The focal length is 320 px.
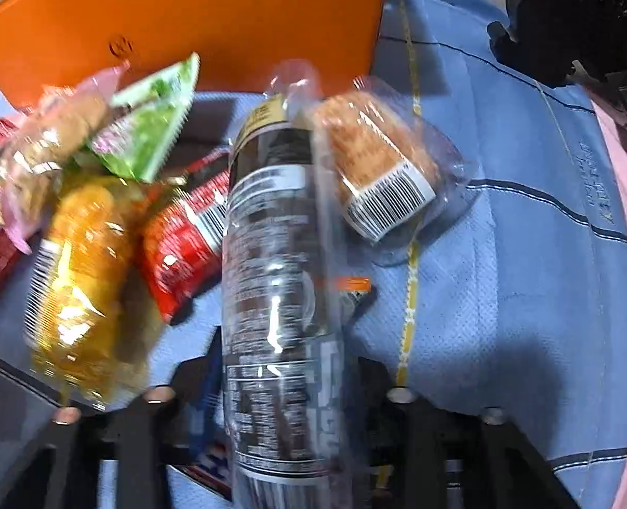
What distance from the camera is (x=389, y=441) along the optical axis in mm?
70

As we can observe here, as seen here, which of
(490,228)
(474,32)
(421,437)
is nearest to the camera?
(421,437)

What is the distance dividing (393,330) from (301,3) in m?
0.172

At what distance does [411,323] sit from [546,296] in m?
0.091

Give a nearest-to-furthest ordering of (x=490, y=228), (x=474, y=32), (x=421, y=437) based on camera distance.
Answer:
(x=421, y=437)
(x=490, y=228)
(x=474, y=32)

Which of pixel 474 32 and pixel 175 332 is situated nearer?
pixel 175 332

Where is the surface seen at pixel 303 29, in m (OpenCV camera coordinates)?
(-0.002, -0.125, 0.146)

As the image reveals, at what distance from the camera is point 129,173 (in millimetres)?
128

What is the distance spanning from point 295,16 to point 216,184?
10.4 cm

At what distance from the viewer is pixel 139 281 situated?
14.0cm

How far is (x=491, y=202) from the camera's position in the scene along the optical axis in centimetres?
16.9

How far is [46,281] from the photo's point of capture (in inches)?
4.00

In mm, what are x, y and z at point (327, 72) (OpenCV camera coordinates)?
(11, -112, 175)

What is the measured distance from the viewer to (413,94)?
20.2cm

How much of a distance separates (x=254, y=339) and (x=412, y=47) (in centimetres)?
27.6

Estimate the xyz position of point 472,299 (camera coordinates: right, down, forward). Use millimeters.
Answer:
(80, 22, 145)

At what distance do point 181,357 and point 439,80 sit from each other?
0.849 ft

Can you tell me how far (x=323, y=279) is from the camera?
0.293 feet

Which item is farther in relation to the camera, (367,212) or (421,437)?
(367,212)

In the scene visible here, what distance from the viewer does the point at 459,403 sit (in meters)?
0.125

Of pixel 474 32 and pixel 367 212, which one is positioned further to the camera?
pixel 474 32

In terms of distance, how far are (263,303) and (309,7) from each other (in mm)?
152

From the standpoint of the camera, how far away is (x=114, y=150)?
0.128 meters
